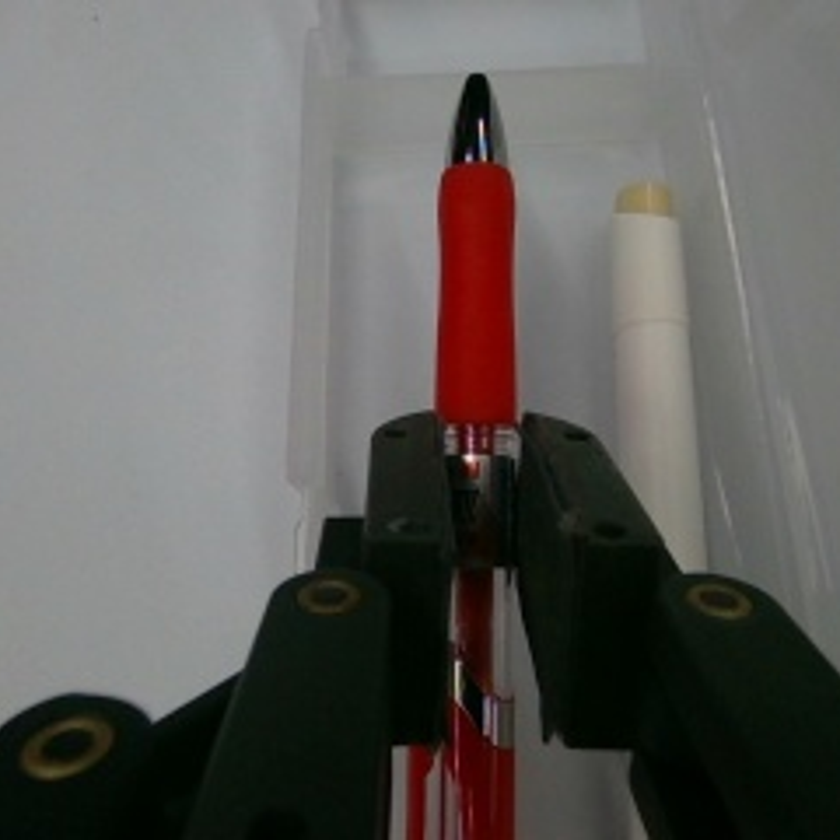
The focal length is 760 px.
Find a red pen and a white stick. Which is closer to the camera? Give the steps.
Red pen: at (474, 292), depth ≈ 9.5 cm
White stick: at (656, 358), depth ≈ 12.3 cm
Compare the depths: 9.5 < 12.3
Closer: red pen
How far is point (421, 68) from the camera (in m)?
0.162
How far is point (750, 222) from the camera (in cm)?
14.5
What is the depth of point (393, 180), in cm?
15.3
